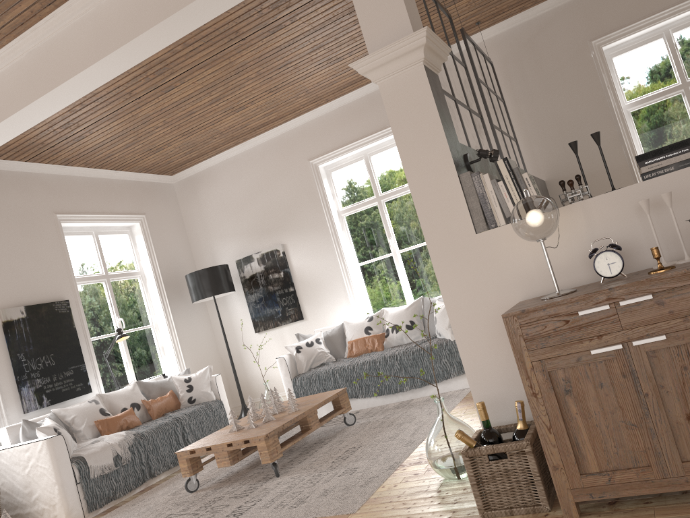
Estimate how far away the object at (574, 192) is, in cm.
248.0
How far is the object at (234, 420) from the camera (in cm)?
426.6
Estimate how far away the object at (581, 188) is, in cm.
251.0
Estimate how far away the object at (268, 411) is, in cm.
427.5
